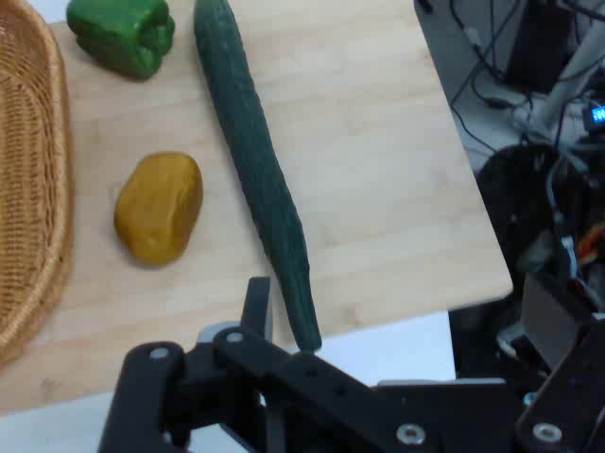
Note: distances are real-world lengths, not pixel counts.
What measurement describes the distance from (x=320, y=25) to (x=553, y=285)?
44.5 centimetres

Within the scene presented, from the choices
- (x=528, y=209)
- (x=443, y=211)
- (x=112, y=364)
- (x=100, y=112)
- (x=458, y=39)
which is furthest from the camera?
(x=458, y=39)

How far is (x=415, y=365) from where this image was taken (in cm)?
44.3

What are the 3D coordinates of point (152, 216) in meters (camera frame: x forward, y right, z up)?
(0.439, -0.115, 0.007)

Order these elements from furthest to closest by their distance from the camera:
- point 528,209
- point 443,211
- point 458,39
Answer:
point 458,39 > point 528,209 > point 443,211

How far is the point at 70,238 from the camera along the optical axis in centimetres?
43.5

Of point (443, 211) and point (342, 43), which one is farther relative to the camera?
point (342, 43)

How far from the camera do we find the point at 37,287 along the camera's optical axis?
0.39 metres

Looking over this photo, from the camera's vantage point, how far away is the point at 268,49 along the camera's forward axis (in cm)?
54.8

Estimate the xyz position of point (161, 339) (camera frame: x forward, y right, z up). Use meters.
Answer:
(0.451, -0.111, -0.090)

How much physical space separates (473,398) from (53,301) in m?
0.39

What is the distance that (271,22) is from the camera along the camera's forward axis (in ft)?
1.83

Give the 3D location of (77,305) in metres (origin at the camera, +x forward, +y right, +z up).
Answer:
(0.464, -0.181, -0.064)

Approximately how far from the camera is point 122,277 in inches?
18.57

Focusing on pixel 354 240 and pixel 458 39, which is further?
pixel 458 39

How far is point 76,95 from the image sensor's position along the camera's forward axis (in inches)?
21.02

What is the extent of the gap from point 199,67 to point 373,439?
498mm

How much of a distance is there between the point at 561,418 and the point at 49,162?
0.49 meters

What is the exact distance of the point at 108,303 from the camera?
0.46m

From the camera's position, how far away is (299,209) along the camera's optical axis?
49.0cm

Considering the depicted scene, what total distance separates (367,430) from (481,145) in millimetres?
1402

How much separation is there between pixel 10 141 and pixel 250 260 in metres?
0.24

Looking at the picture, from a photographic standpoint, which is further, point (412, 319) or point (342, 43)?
point (342, 43)
